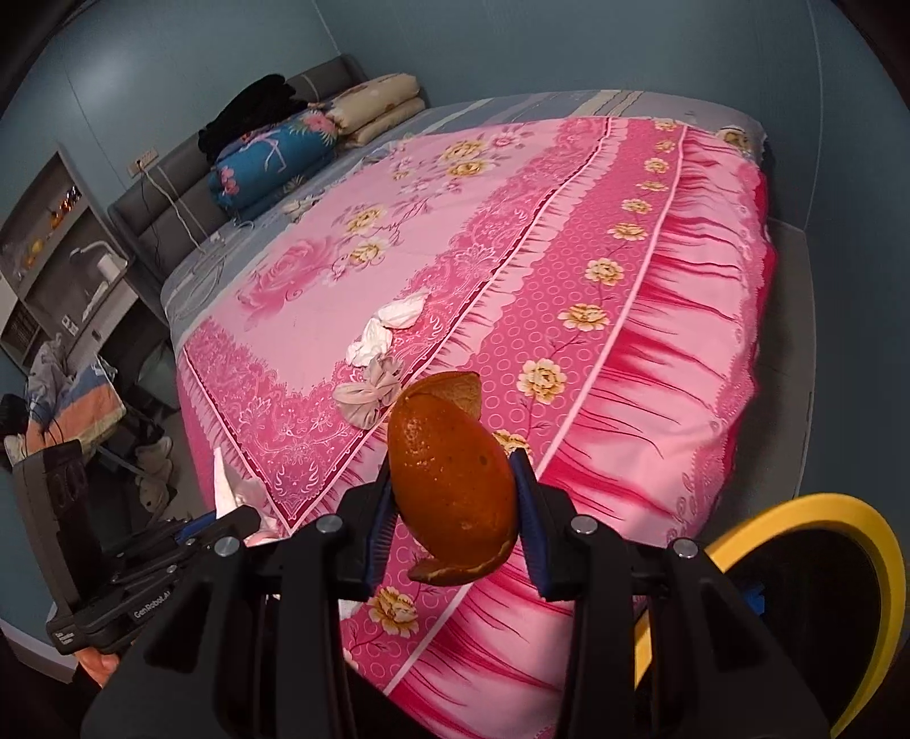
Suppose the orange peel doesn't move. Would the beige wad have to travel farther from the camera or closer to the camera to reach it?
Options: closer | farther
closer
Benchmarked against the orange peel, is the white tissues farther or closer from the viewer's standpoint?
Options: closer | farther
farther
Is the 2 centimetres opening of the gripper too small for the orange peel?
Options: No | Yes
Yes
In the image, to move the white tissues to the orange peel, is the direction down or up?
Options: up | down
down
